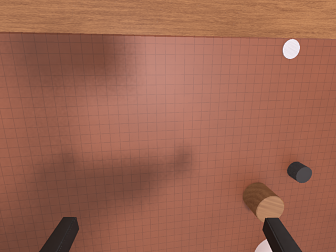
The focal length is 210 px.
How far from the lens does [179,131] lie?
269 mm

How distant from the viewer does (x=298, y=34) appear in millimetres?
1166

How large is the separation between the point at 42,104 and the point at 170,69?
0.146m

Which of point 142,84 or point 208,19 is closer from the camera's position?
point 142,84

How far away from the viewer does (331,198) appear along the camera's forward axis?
0.340 metres

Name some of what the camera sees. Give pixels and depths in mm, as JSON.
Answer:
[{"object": "cylinder", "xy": [263, 202], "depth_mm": 273}, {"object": "coin", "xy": [291, 48], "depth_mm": 263}, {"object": "cap", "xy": [299, 172], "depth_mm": 294}]

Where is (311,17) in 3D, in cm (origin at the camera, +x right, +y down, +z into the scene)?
(77.2, -58.3, 115.3)

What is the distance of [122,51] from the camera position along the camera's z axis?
235mm

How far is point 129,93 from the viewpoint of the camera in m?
0.247

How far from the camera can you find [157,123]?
0.859 feet

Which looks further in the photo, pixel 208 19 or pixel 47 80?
pixel 208 19

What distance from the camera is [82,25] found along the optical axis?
0.987 m

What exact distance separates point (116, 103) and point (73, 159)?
3.34 inches

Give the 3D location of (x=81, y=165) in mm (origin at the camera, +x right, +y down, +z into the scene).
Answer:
(-105, 47, 260)

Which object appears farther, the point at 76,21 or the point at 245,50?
the point at 76,21

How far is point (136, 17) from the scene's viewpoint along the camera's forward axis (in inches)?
39.96

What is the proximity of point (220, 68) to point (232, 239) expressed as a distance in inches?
10.03

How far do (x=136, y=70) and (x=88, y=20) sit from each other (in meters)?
0.916
